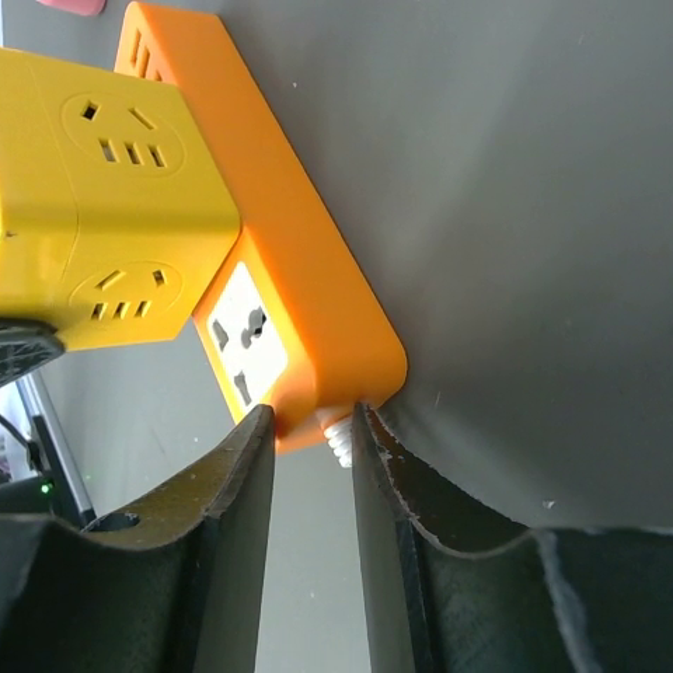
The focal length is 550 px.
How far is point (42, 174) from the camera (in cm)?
12.2
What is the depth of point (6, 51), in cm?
13.7
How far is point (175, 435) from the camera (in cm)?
28.9
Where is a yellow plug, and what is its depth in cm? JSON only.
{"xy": [91, 216], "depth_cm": 12.5}
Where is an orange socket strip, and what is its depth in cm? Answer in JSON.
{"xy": [318, 351], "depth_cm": 13.2}
